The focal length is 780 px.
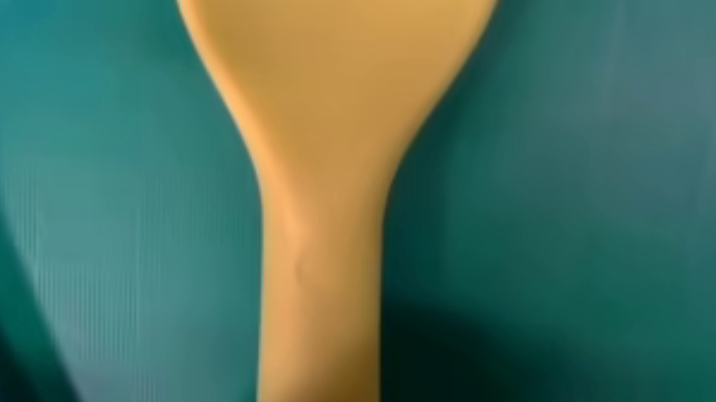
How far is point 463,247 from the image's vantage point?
0.089 m

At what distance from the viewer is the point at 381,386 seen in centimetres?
9.3

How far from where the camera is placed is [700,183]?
86 mm

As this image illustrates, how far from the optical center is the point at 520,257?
0.292ft

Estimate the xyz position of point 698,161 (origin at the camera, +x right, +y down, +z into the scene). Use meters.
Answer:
(0.036, -0.004, 0.086)

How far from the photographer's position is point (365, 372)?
0.085m

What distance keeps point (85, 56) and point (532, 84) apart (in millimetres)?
49

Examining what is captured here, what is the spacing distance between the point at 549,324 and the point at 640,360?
0.011 metres

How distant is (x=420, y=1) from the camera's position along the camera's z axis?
0.077m

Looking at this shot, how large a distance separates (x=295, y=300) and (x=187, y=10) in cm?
3.2

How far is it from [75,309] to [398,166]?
0.142 feet

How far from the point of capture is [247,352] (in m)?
0.094

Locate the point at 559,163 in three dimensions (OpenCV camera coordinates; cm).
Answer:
(2.2, -0.4, 8.6)

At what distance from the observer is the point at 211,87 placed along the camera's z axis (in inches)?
3.37

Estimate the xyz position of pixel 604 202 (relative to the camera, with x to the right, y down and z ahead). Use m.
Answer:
(0.027, 0.000, 0.087)

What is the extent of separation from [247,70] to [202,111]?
1.1 cm

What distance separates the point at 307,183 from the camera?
8.1 centimetres

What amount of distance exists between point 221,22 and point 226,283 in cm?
3.1
